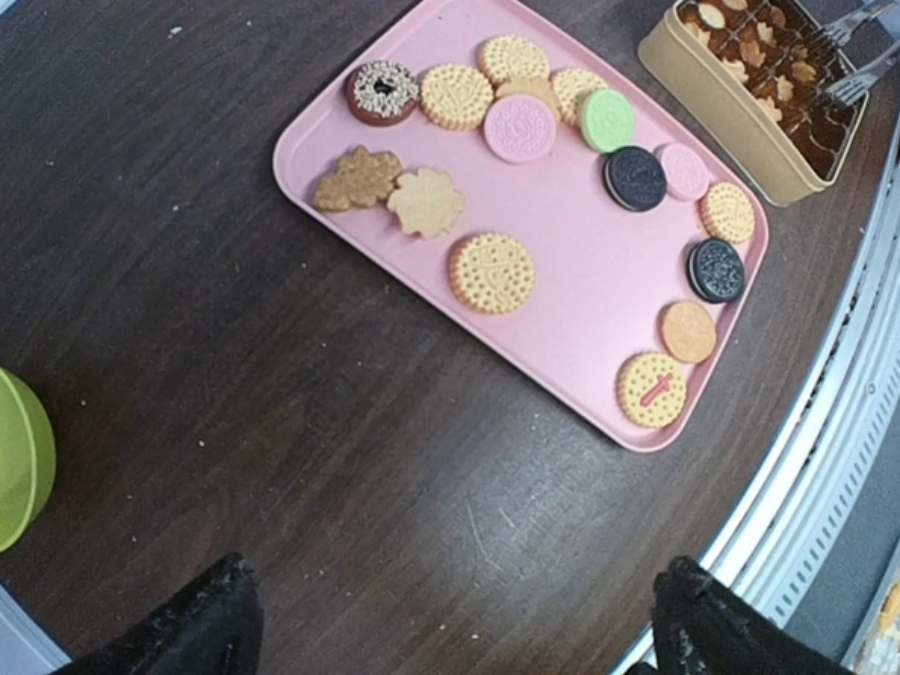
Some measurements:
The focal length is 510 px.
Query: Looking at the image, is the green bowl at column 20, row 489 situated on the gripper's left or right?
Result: Left.
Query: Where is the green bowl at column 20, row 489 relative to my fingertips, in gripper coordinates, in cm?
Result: Using the gripper's own axes, the move from the fingertips to the green bowl at column 20, row 489 is 27.0 cm left, 9.9 cm down and 10.0 cm forward.
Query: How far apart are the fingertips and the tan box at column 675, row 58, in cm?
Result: The tan box at column 675, row 58 is 37.7 cm away.
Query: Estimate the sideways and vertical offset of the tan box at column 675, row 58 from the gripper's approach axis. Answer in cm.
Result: To line the gripper up with the tan box at column 675, row 58 in its own frame, it should move 16.2 cm right and 13.8 cm up.
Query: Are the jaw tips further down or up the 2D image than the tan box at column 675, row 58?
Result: In the 2D image, the jaw tips appear further down.
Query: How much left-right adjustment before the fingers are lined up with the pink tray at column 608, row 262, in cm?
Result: Looks like 9.7 cm right.
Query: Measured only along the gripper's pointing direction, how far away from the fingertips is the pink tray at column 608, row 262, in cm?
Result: About 24.2 cm along the axis.
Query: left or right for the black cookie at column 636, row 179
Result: Easy: right.
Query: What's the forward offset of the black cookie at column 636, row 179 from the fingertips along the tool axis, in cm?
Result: About 26.7 cm, forward only.
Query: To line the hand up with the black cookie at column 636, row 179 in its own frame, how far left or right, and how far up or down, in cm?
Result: It's 11.9 cm right and 4.7 cm up in the gripper's frame.
